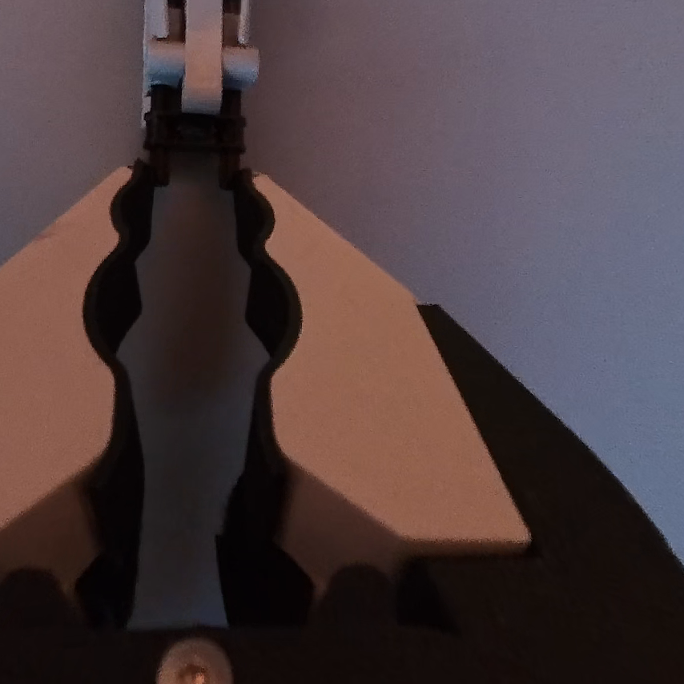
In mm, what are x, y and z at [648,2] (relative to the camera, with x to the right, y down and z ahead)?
(83, -97, 189)

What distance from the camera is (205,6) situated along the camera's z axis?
0.12 m

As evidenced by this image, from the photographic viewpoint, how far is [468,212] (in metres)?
0.17

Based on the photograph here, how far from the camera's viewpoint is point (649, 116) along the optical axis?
189 mm

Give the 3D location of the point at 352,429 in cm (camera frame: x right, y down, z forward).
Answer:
(0.0, 0.9, 8.0)

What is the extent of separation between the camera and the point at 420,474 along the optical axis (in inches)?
3.04

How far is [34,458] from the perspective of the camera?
70 millimetres

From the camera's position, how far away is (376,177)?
16.4cm

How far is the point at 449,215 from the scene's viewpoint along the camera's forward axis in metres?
0.17

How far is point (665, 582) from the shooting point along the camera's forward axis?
0.07m

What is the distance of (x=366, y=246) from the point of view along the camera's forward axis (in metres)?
0.16
